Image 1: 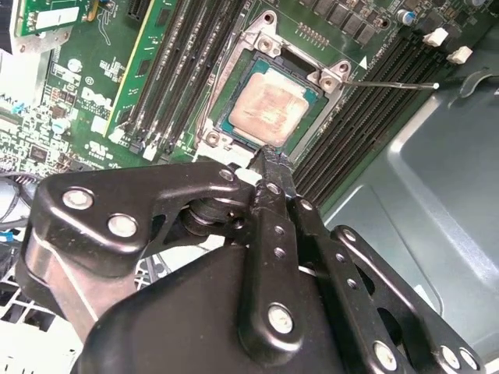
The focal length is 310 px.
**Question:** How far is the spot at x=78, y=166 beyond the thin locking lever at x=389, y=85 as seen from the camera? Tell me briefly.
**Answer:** Roughly 8.0 centimetres.

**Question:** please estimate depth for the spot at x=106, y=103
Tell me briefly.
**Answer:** About 20.8 centimetres.

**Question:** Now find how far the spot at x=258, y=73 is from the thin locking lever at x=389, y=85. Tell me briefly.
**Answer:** That's roughly 7.6 centimetres.

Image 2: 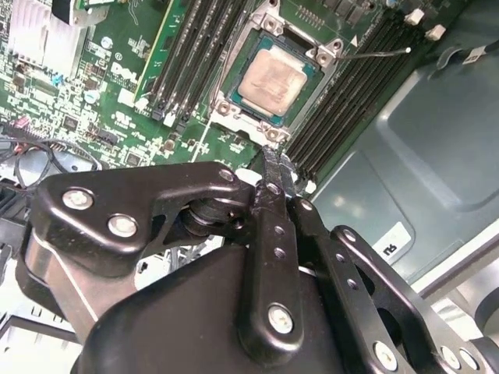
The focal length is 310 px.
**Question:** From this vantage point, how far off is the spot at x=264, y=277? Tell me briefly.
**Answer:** Looks like 7.1 centimetres.

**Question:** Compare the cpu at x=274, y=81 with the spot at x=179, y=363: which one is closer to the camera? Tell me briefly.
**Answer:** It looks like the spot at x=179, y=363 is nearer.

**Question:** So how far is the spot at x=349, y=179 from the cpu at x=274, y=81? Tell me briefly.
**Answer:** They're about 10.1 centimetres apart.

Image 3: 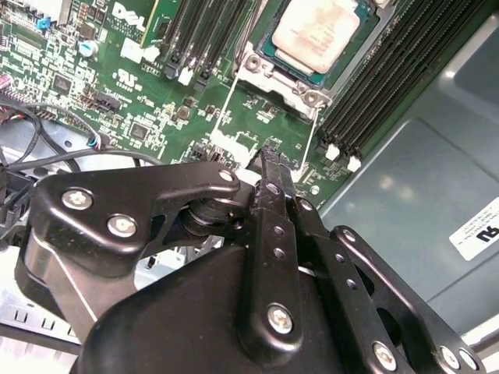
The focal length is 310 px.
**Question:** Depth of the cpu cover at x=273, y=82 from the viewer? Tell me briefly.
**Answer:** The depth is 20.3 centimetres.

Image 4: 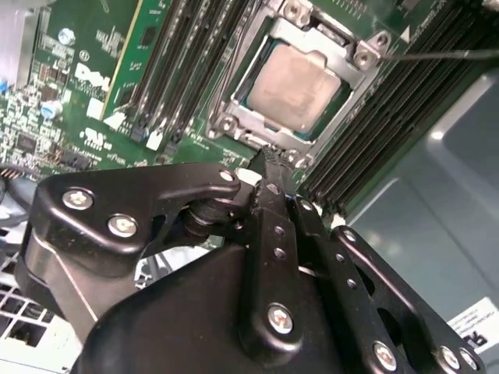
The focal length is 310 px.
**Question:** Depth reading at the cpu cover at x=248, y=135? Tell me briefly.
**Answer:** Somewhere near 19.1 centimetres.

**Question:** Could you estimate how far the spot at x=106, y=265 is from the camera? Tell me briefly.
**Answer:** 6.5 centimetres from the camera.

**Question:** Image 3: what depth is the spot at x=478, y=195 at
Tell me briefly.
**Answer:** Approximately 15.1 centimetres.

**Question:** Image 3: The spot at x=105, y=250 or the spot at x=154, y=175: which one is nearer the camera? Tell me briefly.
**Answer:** The spot at x=105, y=250.

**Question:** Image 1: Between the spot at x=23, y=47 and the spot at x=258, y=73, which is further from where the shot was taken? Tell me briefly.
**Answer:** The spot at x=258, y=73 is deeper.

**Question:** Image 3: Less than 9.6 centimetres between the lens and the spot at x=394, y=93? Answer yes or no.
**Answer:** No

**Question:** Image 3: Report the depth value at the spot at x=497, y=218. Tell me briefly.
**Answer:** 13.9 centimetres from the camera.

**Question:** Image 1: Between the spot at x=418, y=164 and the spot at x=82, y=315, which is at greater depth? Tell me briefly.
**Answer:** The spot at x=418, y=164 is further away.

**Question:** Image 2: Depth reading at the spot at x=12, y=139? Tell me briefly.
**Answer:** It's 26.1 centimetres away.

